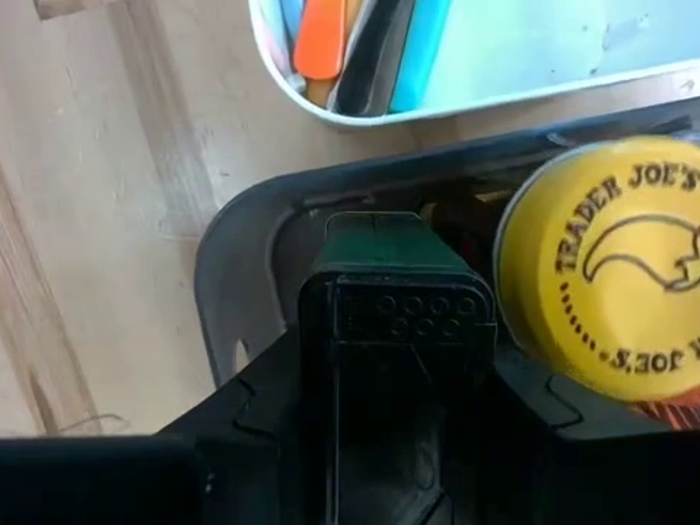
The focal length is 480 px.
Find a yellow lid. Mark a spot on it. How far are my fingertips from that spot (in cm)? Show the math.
Where the fingertips would meet: pixel (389, 341), depth ≈ 10.9 cm
Yellow lid: pixel (638, 270), depth ≈ 9.1 cm
Ahead = object depth − fingertip depth = 9.1 − 10.9 = -1.8 cm
Right of the fingertips ≈ 4.6 cm
Down from the fingertips ≈ -1.7 cm
Total distance = √(ahead² + right² + down²) = √((-1.8)² + 4.6² + (-1.7)²) = 5.2 cm
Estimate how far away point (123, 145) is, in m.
0.180
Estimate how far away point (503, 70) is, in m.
0.182
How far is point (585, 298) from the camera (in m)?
0.092
